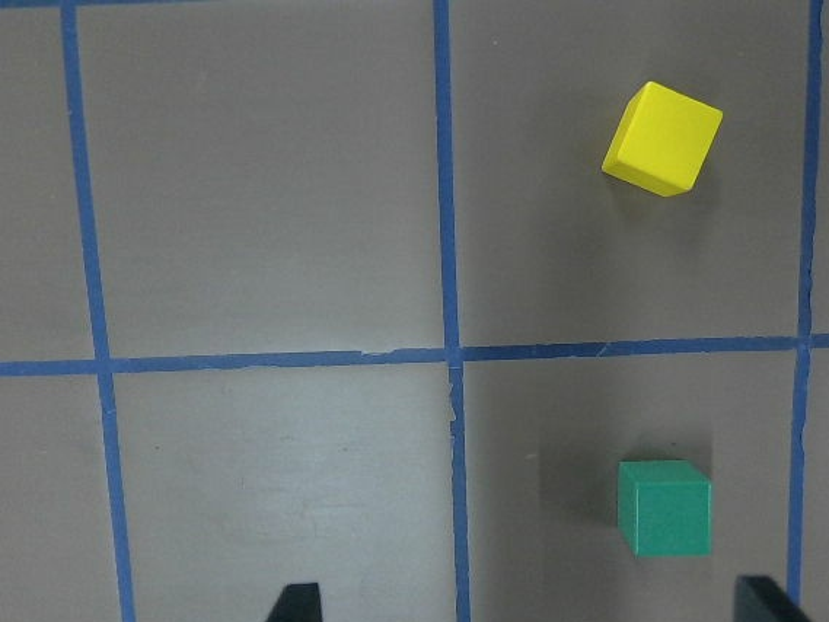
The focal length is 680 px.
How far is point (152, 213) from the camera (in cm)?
45.0
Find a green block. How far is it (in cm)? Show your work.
Position in the image: (665, 495)
Edges: (665, 461), (665, 555)
Apparent size = 555 - 461 = 94 px
Actual size ≈ 6.3 cm
Depth = focal length * actual size / apparent size = 680 * 6.3 / 94 = 45.6 cm
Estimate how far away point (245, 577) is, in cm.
48.3
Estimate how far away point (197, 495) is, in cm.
47.5
